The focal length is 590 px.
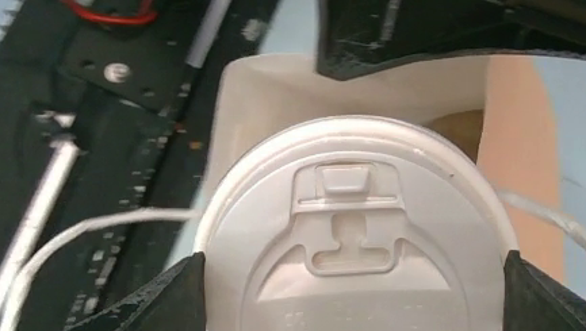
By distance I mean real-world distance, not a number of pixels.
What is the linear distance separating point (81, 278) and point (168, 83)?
143 millimetres

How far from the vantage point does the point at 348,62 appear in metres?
0.212

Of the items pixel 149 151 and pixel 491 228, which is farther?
pixel 149 151

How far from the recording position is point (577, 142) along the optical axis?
53.6 centimetres

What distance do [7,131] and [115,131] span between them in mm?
64

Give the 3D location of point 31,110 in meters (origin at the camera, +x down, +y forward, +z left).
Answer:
(-0.035, 0.396, 0.165)

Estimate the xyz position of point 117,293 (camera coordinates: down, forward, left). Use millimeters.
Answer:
(87, 404, 117)

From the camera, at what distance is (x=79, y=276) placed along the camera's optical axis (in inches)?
15.60

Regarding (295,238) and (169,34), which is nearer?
(295,238)

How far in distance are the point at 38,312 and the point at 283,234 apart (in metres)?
0.302

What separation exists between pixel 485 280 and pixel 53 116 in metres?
0.335

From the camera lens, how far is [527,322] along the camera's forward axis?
116mm

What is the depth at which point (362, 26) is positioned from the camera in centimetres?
19.4

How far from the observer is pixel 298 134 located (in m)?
0.140

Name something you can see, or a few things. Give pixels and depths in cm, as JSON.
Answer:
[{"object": "lidded cup", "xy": [351, 310], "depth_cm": 14.2}]

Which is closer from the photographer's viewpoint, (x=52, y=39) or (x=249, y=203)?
(x=249, y=203)

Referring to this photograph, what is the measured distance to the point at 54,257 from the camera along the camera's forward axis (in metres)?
0.393

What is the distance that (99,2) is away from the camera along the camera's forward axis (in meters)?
0.412
